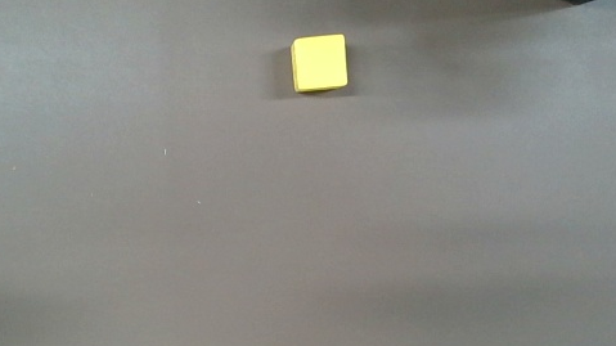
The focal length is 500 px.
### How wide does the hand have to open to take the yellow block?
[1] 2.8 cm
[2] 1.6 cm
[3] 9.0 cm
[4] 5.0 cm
[4]

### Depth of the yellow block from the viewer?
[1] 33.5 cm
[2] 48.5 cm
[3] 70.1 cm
[2]

